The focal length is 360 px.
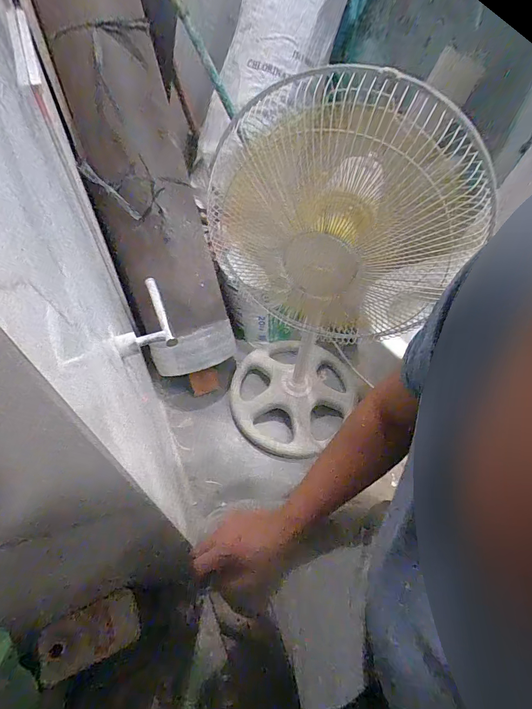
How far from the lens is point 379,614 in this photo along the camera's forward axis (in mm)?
455

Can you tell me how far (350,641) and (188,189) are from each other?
1055mm

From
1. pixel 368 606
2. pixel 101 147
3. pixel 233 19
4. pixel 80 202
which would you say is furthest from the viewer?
pixel 233 19

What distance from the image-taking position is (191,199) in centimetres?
101.7

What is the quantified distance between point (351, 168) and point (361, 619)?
62.6cm

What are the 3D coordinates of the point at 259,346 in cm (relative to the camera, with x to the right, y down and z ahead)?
(-2.4, -3.0, 129.2)

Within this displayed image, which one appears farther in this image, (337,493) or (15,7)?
(15,7)

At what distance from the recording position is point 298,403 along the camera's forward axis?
113.2 cm

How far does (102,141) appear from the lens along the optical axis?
89.5 cm

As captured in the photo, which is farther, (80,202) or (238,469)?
(238,469)

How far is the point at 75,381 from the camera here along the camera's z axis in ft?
3.334

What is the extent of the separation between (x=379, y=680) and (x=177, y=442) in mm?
781

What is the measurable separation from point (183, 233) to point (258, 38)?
63.6cm

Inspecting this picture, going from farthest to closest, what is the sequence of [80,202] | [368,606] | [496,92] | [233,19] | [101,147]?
1. [233,19]
2. [101,147]
3. [80,202]
4. [368,606]
5. [496,92]

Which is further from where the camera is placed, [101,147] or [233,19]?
[233,19]

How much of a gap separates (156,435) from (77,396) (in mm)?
249

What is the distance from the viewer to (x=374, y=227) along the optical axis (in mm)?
577

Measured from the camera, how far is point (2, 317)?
0.882 meters

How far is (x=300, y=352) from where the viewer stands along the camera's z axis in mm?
1260

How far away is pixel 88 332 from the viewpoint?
1005 millimetres

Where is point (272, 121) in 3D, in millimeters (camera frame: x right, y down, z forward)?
(10, -335, 513)

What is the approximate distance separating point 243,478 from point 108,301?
62.9 cm

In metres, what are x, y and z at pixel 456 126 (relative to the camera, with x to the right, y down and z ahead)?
(0.222, -0.266, 0.416)
